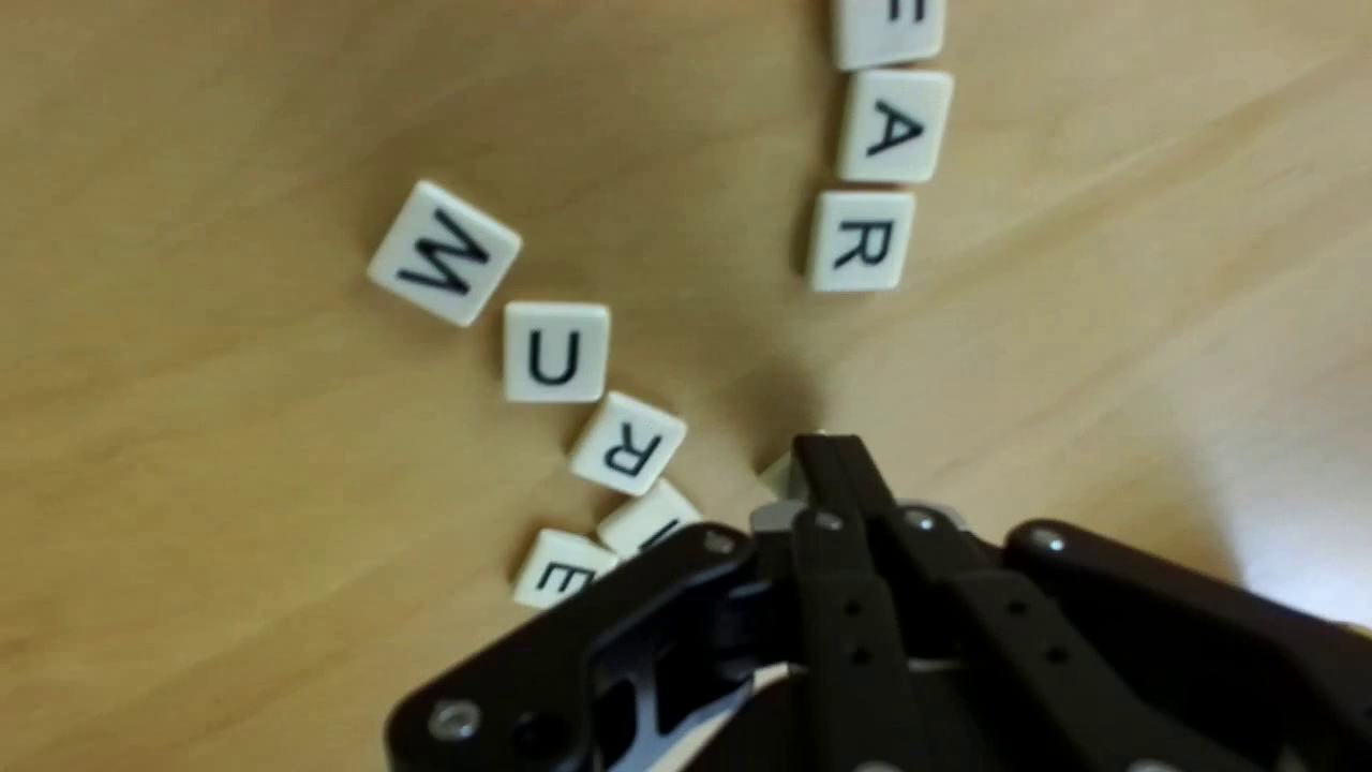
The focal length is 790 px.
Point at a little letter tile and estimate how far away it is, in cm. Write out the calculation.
Position in the image: (556, 355)
Opposite edges: (504, 352), (608, 352)
Size in pixels = 608 - 504 = 104 px
Real size: about 1.8 cm
Distance = focal length * real size / size in pixels = 790 * 1.8 / 104 = 13.7 cm
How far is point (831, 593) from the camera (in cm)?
10.1
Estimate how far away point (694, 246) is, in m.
0.142
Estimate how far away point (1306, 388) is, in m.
0.208
